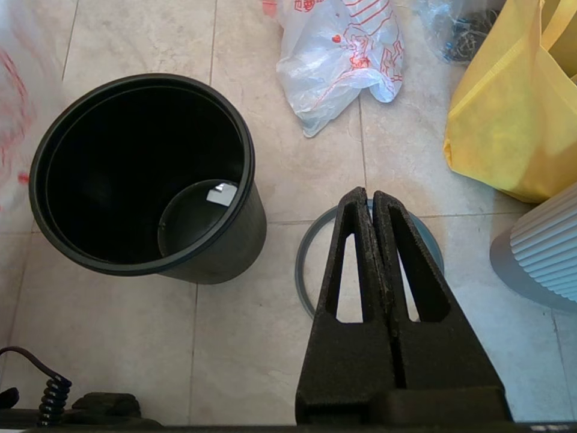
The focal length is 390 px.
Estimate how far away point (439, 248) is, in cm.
69.4
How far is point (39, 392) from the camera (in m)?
0.603
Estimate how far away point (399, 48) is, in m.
0.739
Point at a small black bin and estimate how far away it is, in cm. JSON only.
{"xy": [142, 166], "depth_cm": 61.5}
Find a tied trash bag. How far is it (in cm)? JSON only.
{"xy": [342, 35], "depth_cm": 68.9}
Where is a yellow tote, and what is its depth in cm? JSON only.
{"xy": [535, 133], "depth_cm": 55.3}
